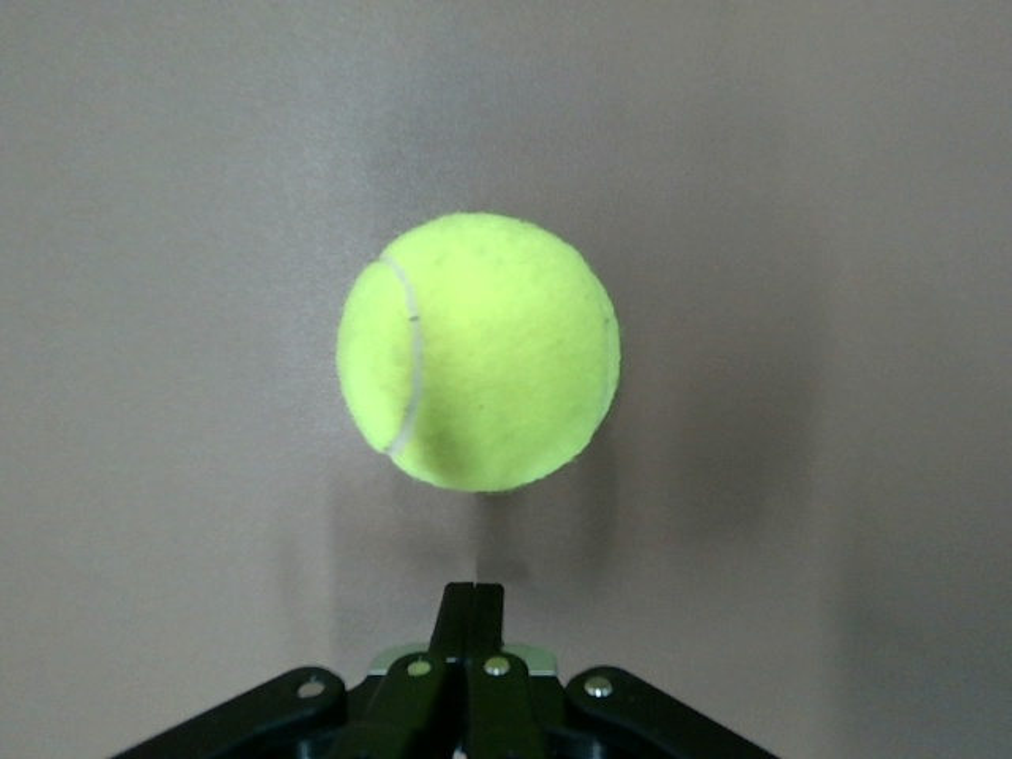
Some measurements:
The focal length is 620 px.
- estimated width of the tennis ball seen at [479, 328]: 6.6 cm
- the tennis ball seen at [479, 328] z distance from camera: 13.0 cm
